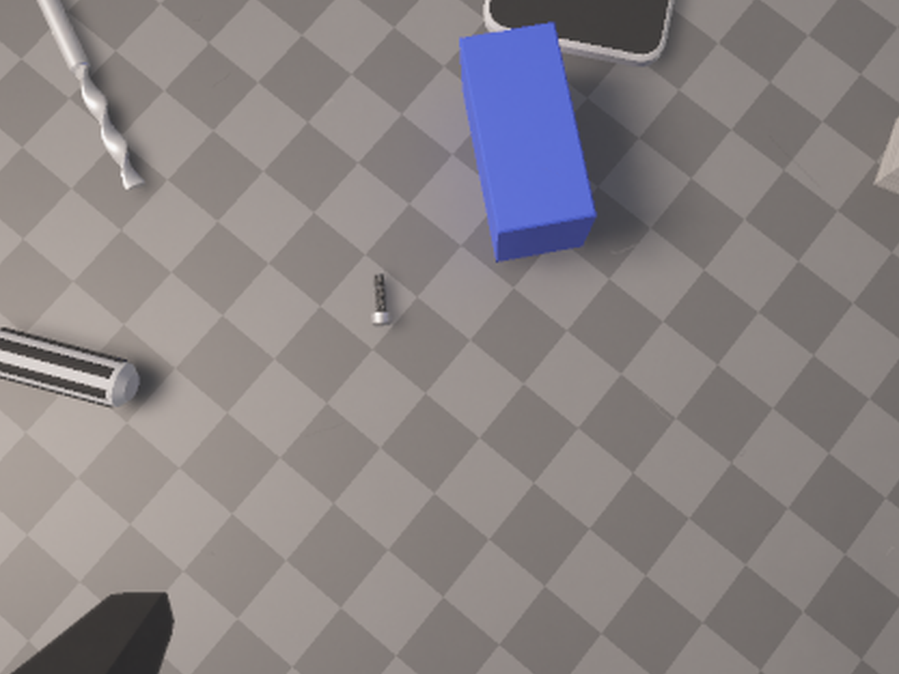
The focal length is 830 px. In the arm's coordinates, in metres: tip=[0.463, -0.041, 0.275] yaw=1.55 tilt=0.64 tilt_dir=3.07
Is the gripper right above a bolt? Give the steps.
Bolt: at (380, 304)
Where the gripper would land if lowered straight down: (520, 498)
Offset right in the image ~ -0.051 m
Offset up in the image ~ 0.070 m
Image right, in the arm's axes = (cos(yaw), sin(yaw)) = (cos(1.55), sin(1.55)) = (0.021, 1.000)
Image up, in the arm's axes = (-sin(yaw), cos(yaw)) = (-1.000, 0.021)
Move = offset right * image right + offset up * image up = -0.051 * (0.021, 1.000) + 0.070 * (-1.000, 0.021) = (-0.071, -0.050) m
Goal = tip + move = (0.463, -0.041) + (-0.071, -0.050) = (0.392, -0.091) m
Distance to move = sqrt((-0.071)**2 + (-0.050)**2) = 0.087 m
Lined up (within 0.02 m)? 0.087 >= 0.02, so no
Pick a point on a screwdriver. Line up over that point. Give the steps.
Screwdriver: at (22, 358)
Where the gripper would land if lowered straight down: (520, 498)
Offset right in the image ~ -0.174 m
Offset up in the image ~ 0.049 m
Image right, in the arm's axes = (cos(yaw), sin(yaw)) = (cos(1.55), sin(1.55)) = (0.021, 1.000)
Image up, in the arm's axes = (-sin(yaw), cos(yaw)) = (-1.000, 0.021)
Move = offset right * image right + offset up * image up = -0.174 * (0.021, 1.000) + 0.049 * (-1.000, 0.021) = (-0.053, -0.173) m
Goal = tip + move = (0.463, -0.041) + (-0.053, -0.173) = (0.410, -0.214) m
Distance to move = sqrt((-0.053)**2 + (-0.173)**2) = 0.181 m
Lined up already (within 0.02 m)? 0.181 >= 0.02, so no
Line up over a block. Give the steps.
Block: at (527, 141)
Where the gripper would land if lowered straight down: (520, 498)
Offset right in the image ~ 0.002 m
Offset up in the image ~ 0.119 m
Image right, in the arm's axes = (cos(yaw), sin(yaw)) = (cos(1.55), sin(1.55)) = (0.021, 1.000)
Image up, in the arm's axes = (-sin(yaw), cos(yaw)) = (-1.000, 0.021)
Move = offset right * image right + offset up * image up = 0.002 * (0.021, 1.000) + 0.119 * (-1.000, 0.021) = (-0.119, 0.004) m
Goal = tip + move = (0.463, -0.041) + (-0.119, 0.004) = (0.344, -0.037) m
Distance to move = sqrt((-0.119)**2 + 0.004**2) = 0.119 m
Lined up already (within 0.02 m)? 0.119 >= 0.02, so no
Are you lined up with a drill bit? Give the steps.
Drill bit: at (80, 72)
Where the gripper would land if lowered straight down: (520, 498)
Offset right in the image ~ -0.167 m
Offset up in the image ~ 0.161 m
Image right, in the arm's axes = (cos(yaw), sin(yaw)) = (cos(1.55), sin(1.55)) = (0.021, 1.000)
Image up, in the arm's axes = (-sin(yaw), cos(yaw)) = (-1.000, 0.021)
Move = offset right * image right + offset up * image up = -0.167 * (0.021, 1.000) + 0.161 * (-1.000, 0.021) = (-0.165, -0.164) m
Goal = tip + move = (0.463, -0.041) + (-0.165, -0.164) = (0.298, -0.205) m
Distance to move = sqrt((-0.165)**2 + (-0.164)**2) = 0.233 m
Lined up (within 0.02 m)? 0.233 >= 0.02, so no
